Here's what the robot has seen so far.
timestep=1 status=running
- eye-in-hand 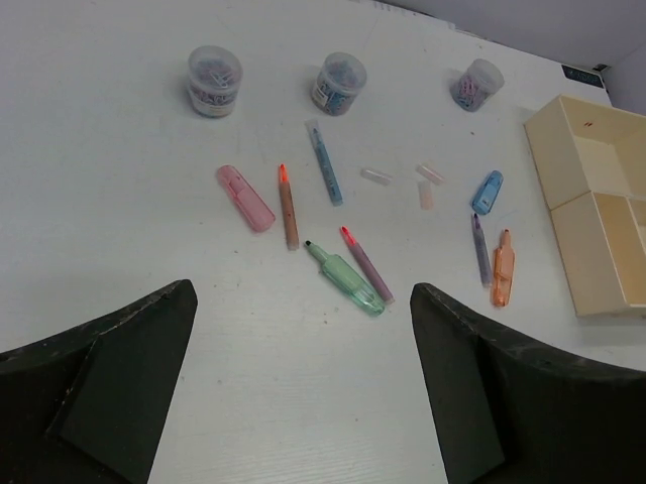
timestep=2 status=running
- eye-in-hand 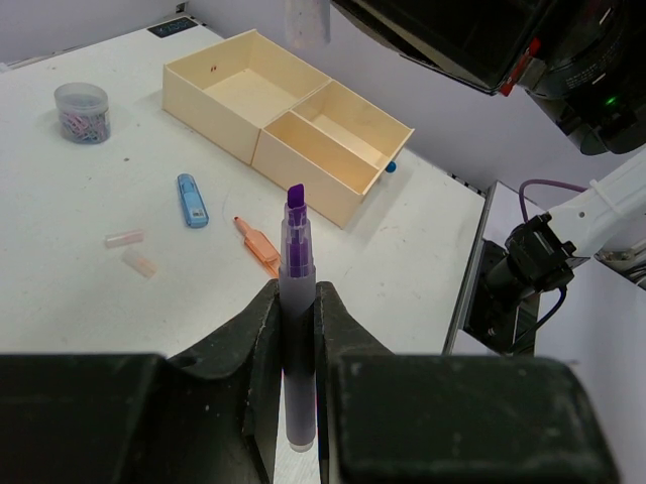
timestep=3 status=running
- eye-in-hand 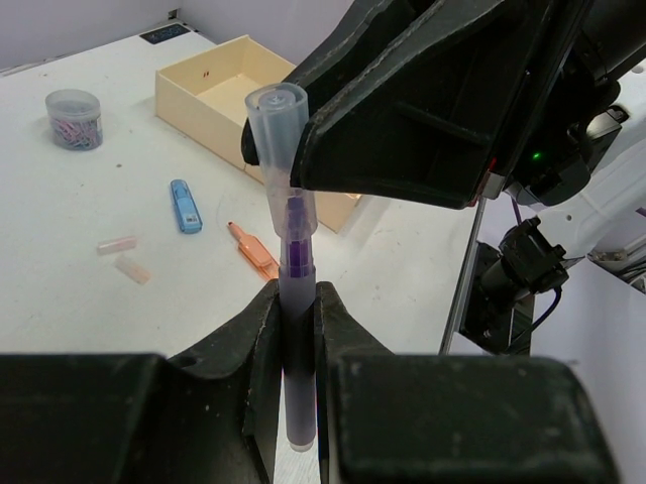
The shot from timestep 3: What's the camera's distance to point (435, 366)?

0.034 metres

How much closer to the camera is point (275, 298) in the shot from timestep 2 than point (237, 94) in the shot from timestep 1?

0.367 metres

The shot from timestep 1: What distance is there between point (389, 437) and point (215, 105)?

0.405 metres

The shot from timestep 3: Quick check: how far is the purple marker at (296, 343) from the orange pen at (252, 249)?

0.376 metres

